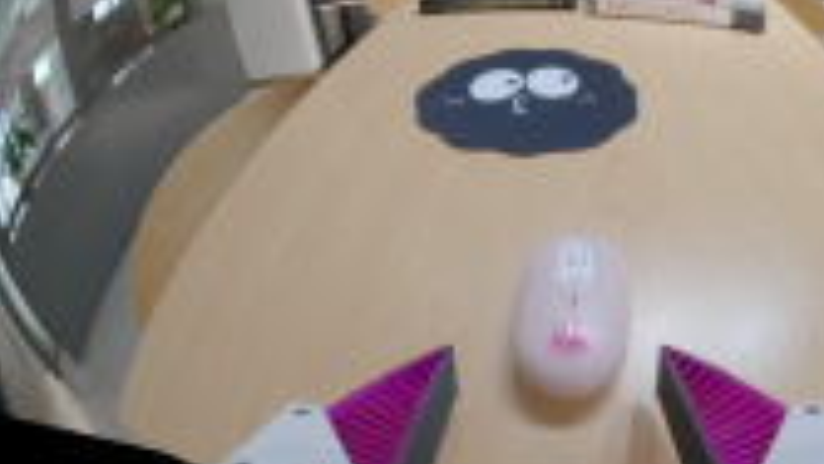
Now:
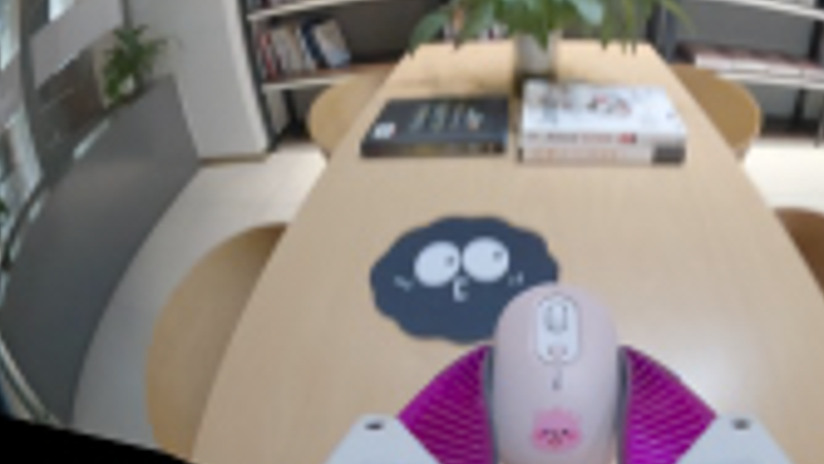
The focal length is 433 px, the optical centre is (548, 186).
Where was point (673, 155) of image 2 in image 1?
[753, 22]
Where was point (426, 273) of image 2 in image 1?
[482, 93]
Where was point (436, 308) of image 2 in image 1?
[491, 122]
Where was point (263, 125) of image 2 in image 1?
[318, 44]
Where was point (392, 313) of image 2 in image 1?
[437, 129]
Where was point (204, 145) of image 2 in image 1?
[255, 67]
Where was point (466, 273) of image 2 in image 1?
[529, 92]
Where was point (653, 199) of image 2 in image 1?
[736, 54]
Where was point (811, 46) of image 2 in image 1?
out of view
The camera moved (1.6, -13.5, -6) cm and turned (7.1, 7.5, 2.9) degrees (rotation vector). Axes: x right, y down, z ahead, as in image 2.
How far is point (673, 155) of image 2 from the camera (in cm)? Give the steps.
In image 1: (753, 22)
Lens distortion: too large to triangulate
Estimated depth ~ 67.4 cm
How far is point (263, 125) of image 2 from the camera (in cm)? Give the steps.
In image 1: (318, 44)
Lens distortion: too large to triangulate
Estimated depth ~ 209.8 cm
